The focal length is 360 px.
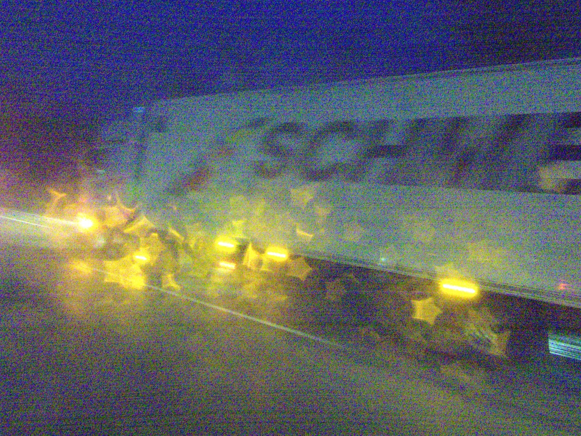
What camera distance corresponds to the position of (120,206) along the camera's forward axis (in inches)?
368

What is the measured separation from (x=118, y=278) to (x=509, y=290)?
279 inches

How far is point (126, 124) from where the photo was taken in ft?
31.4

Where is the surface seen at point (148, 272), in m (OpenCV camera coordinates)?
(-3.31, 1.22, 8.36)

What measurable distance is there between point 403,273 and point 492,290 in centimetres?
117

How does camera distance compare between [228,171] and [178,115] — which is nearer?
[228,171]

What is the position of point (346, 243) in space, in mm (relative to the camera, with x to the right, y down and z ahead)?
(922, 410, 5864)

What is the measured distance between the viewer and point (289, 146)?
21.8 feet

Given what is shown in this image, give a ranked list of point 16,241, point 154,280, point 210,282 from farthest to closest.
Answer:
point 16,241, point 154,280, point 210,282

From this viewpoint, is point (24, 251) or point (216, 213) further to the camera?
point (24, 251)

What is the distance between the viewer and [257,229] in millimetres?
6866

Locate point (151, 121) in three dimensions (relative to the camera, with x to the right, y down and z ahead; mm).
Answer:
(-3471, -2298, 9037)

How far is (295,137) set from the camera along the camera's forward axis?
656 centimetres

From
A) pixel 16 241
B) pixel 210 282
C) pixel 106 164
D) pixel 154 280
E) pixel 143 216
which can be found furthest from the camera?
pixel 16 241

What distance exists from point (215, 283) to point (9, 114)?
74.7m

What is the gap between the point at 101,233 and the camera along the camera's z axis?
31.3ft

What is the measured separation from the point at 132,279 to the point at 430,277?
589 cm

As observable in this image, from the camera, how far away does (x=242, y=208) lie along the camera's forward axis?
23.3 ft

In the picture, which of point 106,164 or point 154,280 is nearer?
point 154,280

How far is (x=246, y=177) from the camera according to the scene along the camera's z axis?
712 centimetres

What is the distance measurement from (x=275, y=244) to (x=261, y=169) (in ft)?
4.72

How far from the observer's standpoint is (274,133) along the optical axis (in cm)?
682

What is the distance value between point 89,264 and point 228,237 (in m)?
3.77
